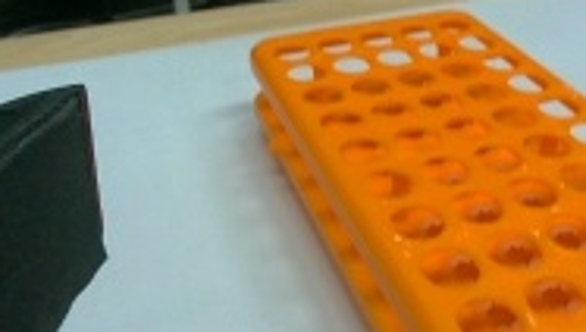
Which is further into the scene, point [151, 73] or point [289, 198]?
point [151, 73]
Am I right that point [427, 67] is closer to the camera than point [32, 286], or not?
no
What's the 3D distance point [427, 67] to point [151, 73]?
about 180 millimeters
